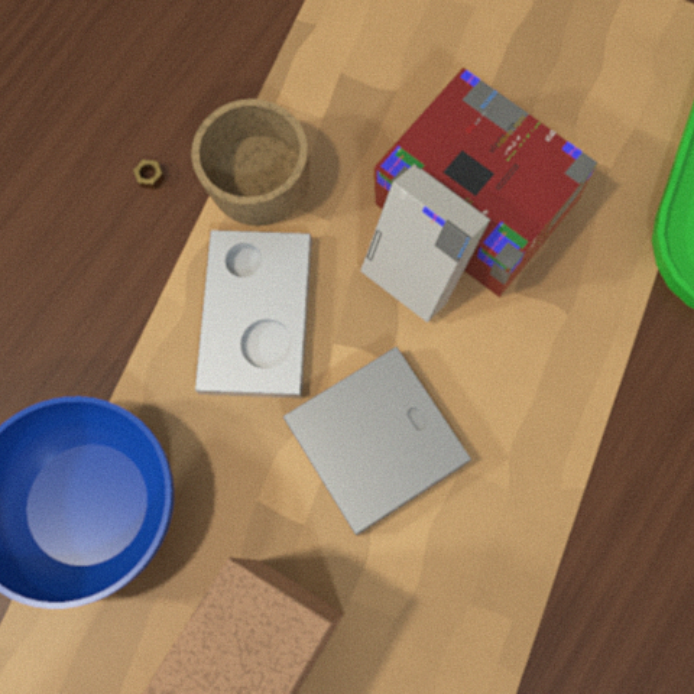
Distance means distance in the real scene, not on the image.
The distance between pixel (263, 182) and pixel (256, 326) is 9.6 centimeters.
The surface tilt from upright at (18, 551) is 47 deg.
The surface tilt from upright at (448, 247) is 24 deg.
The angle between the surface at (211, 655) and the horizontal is 0 deg.
